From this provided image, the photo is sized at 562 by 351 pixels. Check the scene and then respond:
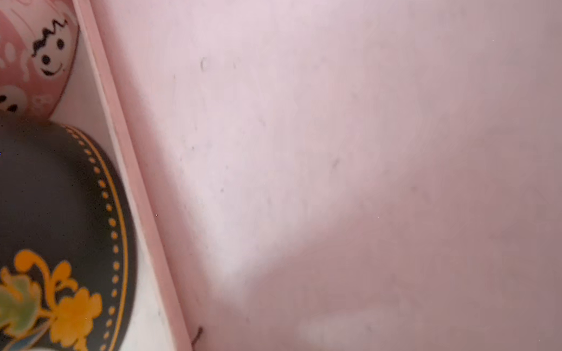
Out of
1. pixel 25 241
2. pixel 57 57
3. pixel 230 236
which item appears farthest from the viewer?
pixel 57 57

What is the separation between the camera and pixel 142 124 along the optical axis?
125 mm

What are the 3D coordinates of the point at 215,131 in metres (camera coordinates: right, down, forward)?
(-0.021, -0.013, 0.112)

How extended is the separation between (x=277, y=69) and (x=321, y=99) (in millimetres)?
16

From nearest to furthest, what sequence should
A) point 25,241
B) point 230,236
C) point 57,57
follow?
point 25,241 < point 230,236 < point 57,57

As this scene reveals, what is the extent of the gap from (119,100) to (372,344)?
107 mm

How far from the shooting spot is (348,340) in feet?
0.308

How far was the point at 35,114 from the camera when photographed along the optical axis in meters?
0.134

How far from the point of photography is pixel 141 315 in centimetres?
11.9

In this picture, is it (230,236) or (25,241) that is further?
(230,236)

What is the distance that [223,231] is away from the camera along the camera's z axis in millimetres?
110

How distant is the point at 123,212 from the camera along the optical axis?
117 millimetres

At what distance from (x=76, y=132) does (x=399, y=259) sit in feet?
0.374

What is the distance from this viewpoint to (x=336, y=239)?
9.7 cm

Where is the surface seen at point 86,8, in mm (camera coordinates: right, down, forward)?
(-75, -61, 127)

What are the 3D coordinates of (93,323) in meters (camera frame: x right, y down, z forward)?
(-0.058, 0.044, 0.103)

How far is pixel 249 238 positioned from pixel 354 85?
4.7cm

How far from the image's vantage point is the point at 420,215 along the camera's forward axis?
9.1cm

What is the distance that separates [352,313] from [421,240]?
0.023 m

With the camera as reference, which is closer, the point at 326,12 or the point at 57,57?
the point at 326,12

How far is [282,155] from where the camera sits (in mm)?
103

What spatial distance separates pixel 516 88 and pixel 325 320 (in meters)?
0.061
